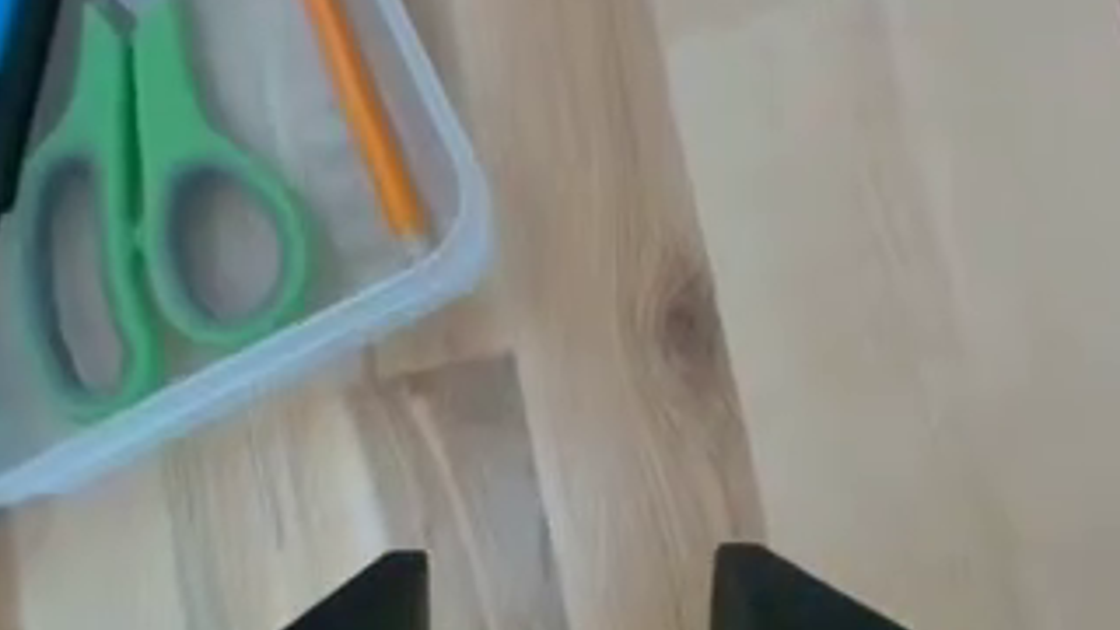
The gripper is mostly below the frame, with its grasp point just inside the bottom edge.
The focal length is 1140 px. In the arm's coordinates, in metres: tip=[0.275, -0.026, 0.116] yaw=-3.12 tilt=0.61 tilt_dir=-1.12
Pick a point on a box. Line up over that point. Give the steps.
Box: at (400, 292)
Where the gripper would land: (702, 620)
Error right in the image: about -0.051 m
Error up in the image: about 0.061 m
Image right, in the arm's axes = (cos(yaw), sin(yaw)) = (cos(-3.12), sin(-3.12)) = (-1.000, -0.022)
Image up, in the arm's axes = (-sin(yaw), cos(yaw)) = (0.022, -1.000)
Move = error right * image right + error up * image up = -0.051 * (-1.000, -0.022) + 0.061 * (0.022, -1.000) = (0.052, -0.060) m
New position = tip + move = (0.275, -0.026) + (0.052, -0.060) = (0.327, -0.086) m
Length of the move = sqrt(0.052^2 + (-0.060)^2) = 0.079 m
Lined up before moving (within 0.02 m)? 0.079 >= 0.02, so no
